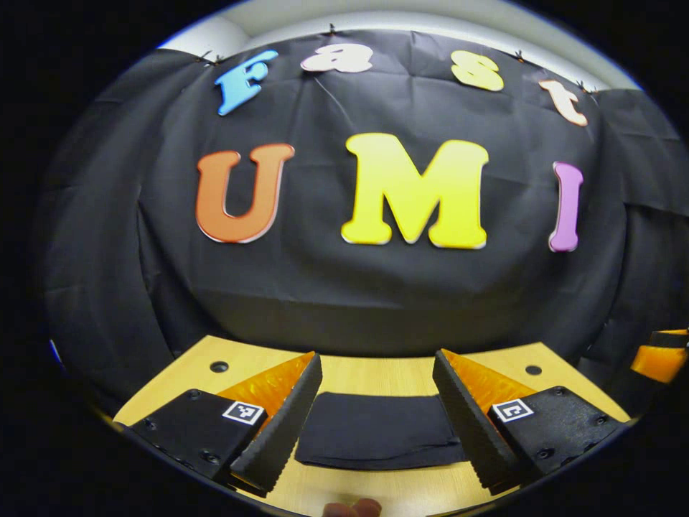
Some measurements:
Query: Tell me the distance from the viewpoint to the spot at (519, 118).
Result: The depth is 0.411 m.
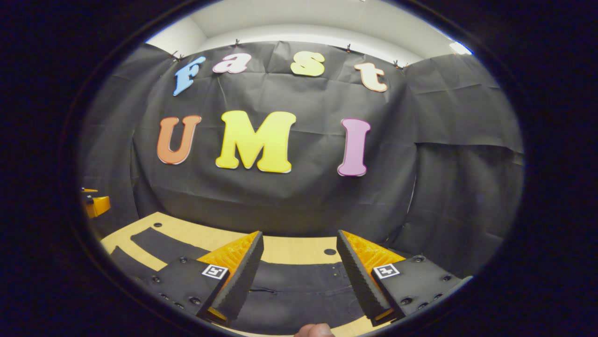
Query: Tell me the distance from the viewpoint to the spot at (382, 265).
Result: The depth is 0.067 m.
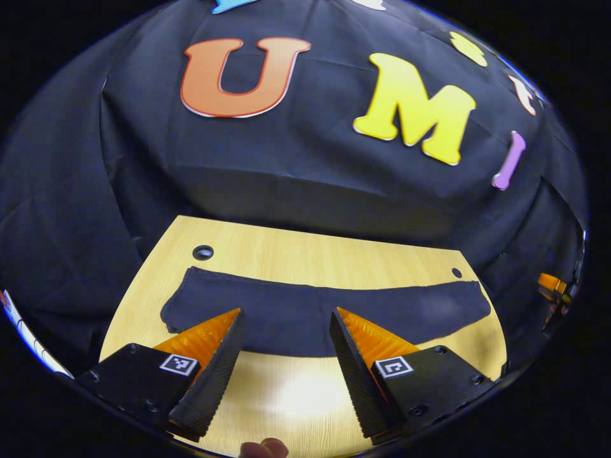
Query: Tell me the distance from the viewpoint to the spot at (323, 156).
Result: The depth is 0.483 m.
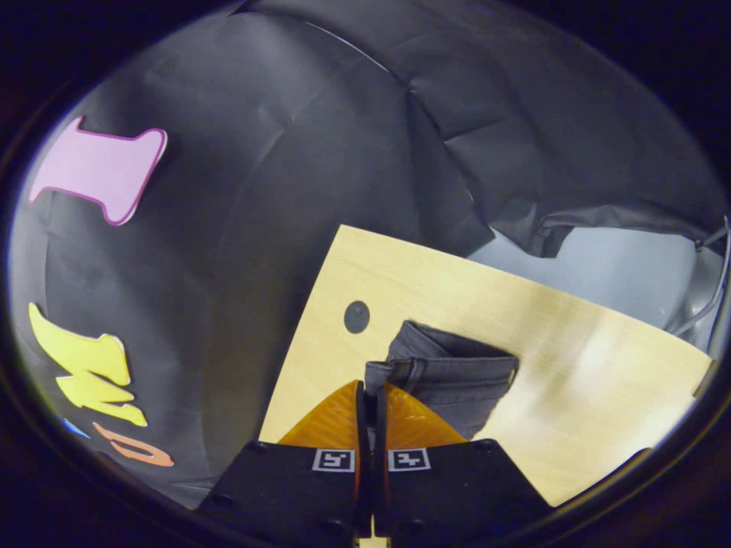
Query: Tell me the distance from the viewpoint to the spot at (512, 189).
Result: The depth is 0.715 m.
